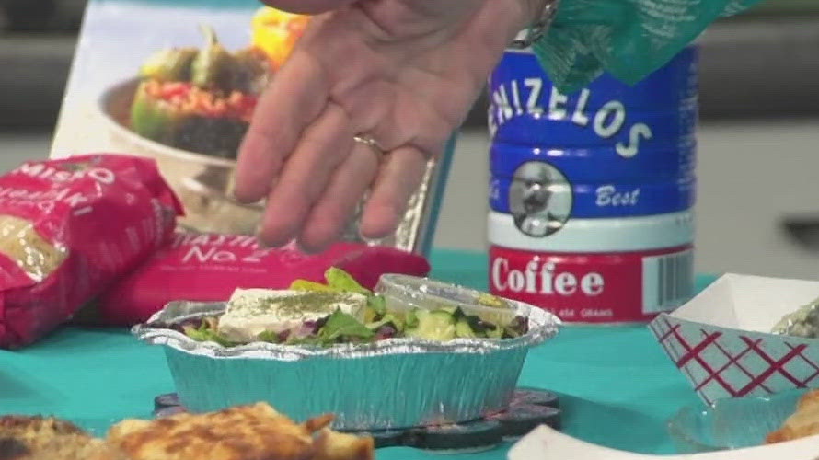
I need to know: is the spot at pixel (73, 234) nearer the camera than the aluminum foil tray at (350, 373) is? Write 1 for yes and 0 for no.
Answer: 0
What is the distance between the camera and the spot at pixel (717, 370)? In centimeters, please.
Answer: ~167.3 cm.
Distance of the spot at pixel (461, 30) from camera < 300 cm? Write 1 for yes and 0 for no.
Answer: 1
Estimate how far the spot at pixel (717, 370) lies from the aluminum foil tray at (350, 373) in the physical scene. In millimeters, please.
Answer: ~189 mm.
